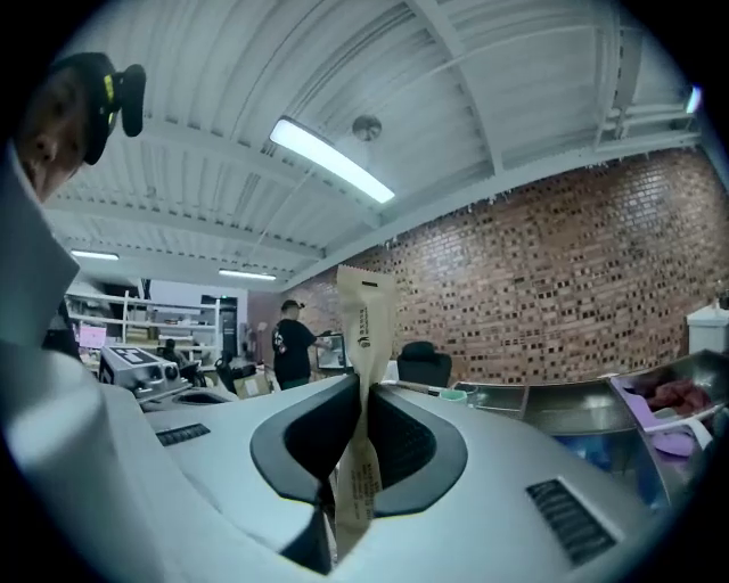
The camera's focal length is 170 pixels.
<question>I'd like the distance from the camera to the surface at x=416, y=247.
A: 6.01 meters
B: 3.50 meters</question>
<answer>B</answer>
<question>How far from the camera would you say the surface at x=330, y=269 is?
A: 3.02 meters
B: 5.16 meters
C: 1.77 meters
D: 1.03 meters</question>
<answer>B</answer>
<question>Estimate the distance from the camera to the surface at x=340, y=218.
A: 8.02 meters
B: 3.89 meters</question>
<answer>B</answer>
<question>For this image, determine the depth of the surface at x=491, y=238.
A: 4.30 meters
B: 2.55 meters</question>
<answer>B</answer>
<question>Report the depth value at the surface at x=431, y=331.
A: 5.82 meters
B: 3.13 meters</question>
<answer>B</answer>
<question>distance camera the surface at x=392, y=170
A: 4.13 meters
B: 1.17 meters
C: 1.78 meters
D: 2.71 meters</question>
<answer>D</answer>
